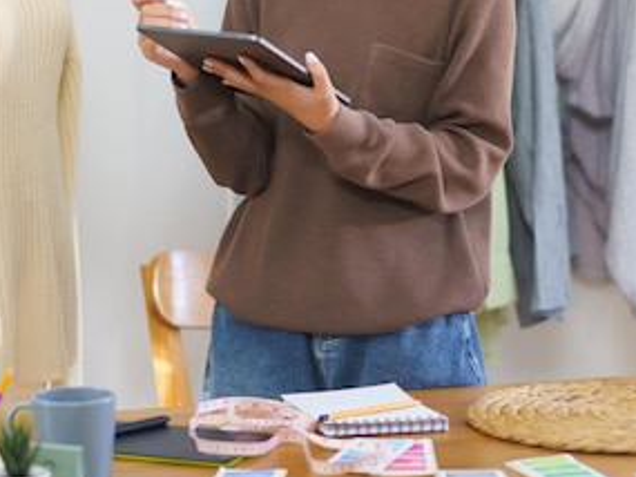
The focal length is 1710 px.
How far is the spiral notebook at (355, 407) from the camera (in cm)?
212.9
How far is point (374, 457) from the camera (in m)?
1.979
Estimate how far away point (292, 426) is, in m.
2.049
